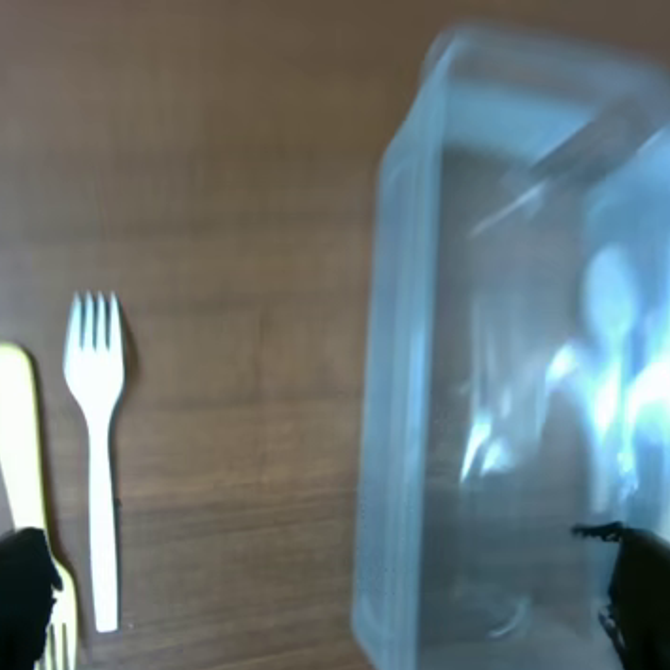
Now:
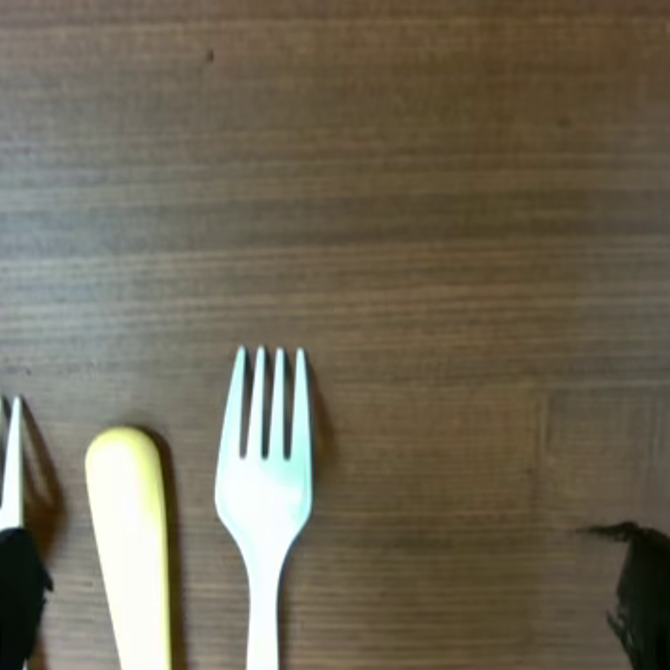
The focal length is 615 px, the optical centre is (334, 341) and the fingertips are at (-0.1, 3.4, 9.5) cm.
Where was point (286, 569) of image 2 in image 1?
[113, 429]
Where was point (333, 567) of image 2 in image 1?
[141, 425]
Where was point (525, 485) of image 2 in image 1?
[251, 368]
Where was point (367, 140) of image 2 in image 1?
[148, 183]
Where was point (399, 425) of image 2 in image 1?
[174, 337]
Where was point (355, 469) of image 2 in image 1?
[150, 365]
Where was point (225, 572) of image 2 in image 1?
[74, 434]
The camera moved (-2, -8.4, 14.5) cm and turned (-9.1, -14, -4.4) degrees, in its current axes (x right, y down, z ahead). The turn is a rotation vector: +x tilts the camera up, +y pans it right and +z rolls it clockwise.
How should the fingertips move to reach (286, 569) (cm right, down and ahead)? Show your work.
Match in image 1: (113, 429)
Lens distortion: small
Without the rotation = (113, 429) rotated by (9.1, 14, 4.4) degrees = (271, 318)
Parallax in y = 318 − 569 = -251 px
Pixels from centre = 318 − 341 = -23 px
Depth = (focal length × move down − pixels from centre × move ahead) / parallax = (615 × (-8.4) − (-23) × 14.5) / (-251) = (-5166 − (-333.5)) / (-251) = -4832.5 / (-251) = 19.3 cm
Right of the camera = (x − centre x) × depth / focal length = (286 − 334) × 19.3 / 615 = -1.5 cm
Down from the camera = (y − centre y) × depth / focal length = (569 − 341) × 19.3 / 615 = 7.2 cm
From the fingertips = (right, down, depth) − fingertips = (-1.5, 7.2, 19.3) − (-0.1, 3.4, 9.5) = (-1.4, 3.8, 9.8) cm
Would closing now pinch that exact spot? no
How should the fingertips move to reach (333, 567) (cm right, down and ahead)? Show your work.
Match in image 1: (141, 425)
Lens distortion: small
Without the rotation = (141, 425) rotated by (9.1, 14, 4.4) degrees = (296, 316)
Parallax in y = 316 − 567 = -251 px
Pixels from centre = 316 − 341 = -25 px
Depth = (focal length × move down − pixels from centre × move ahead) / parallax = (615 × (-8.4) − (-25) × 14.5) / (-251) = (-5166 − (-362.5)) / (-251) = -4803.5 / (-251) = 19.1 cm
Right of the camera = (x − centre x) × depth / focal length = (333 − 334) × 19.1 / 615 = 0.0 cm
Down from the camera = (y − centre y) × depth / focal length = (567 − 341) × 19.1 / 615 = 7.0 cm
From the fingertips = (right, down, depth) − fingertips = (0.0, 7.0, 19.1) − (-0.1, 3.4, 9.5) = (0.1, 3.6, 9.6) cm
Would closing now pinch that exact spot? no
